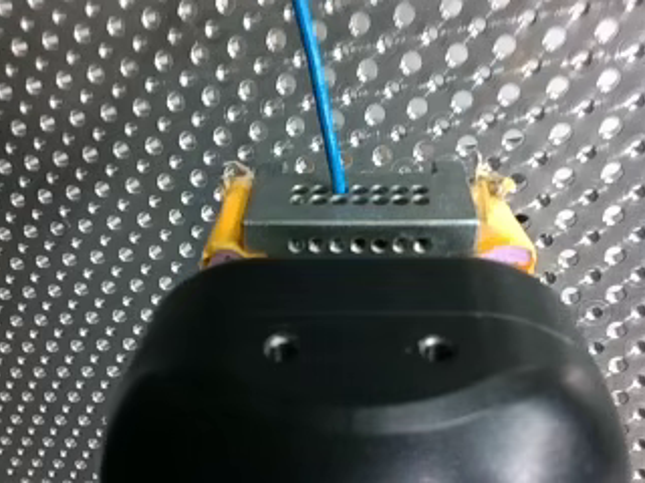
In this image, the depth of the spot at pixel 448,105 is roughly 27.1 centimetres.
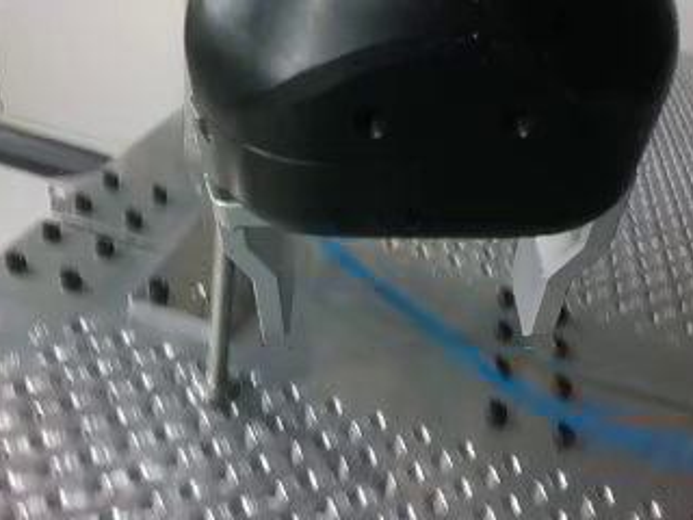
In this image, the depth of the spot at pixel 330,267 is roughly 37.0 centimetres.
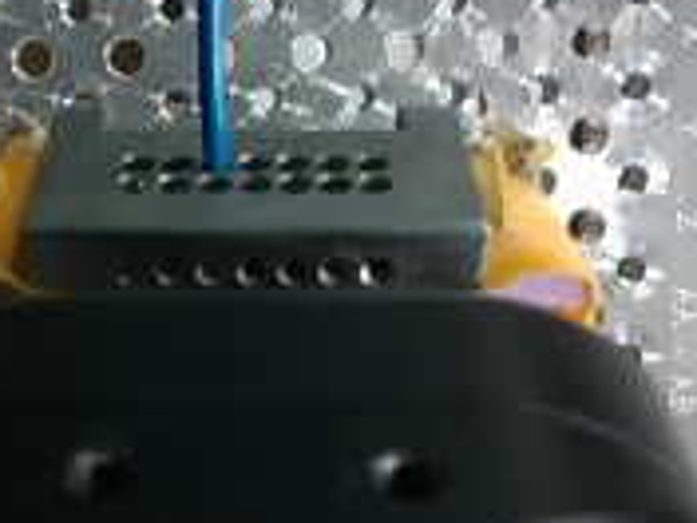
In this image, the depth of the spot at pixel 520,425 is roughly 8.2 centimetres.
